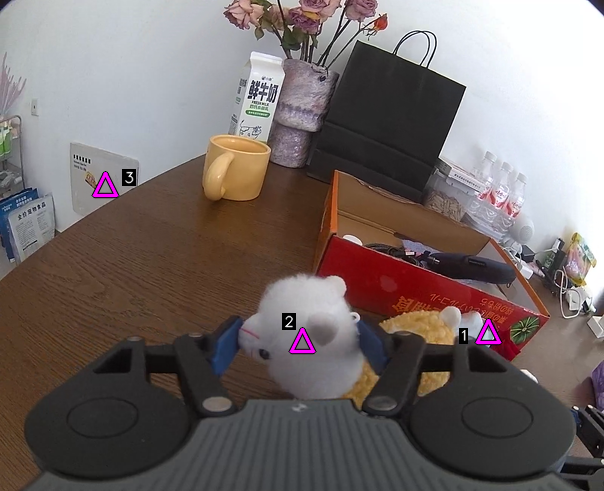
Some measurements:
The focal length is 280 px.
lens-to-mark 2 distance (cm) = 12.3
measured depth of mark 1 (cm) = 22.2
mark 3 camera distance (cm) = 84.5
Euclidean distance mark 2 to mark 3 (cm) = 106.3
